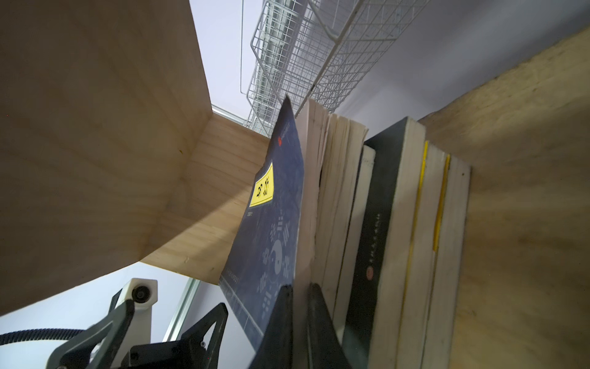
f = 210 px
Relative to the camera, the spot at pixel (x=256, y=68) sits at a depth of 16.0 inches.
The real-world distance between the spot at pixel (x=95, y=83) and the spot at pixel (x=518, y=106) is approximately 8.5 inches.
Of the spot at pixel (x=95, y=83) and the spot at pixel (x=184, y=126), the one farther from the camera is the spot at pixel (x=184, y=126).
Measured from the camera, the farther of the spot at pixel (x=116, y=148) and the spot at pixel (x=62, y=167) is the spot at pixel (x=116, y=148).
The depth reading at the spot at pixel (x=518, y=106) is 4.2 inches.
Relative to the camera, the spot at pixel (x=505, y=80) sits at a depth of 4.7 inches.
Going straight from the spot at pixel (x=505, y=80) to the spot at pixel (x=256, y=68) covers 15.1 inches.
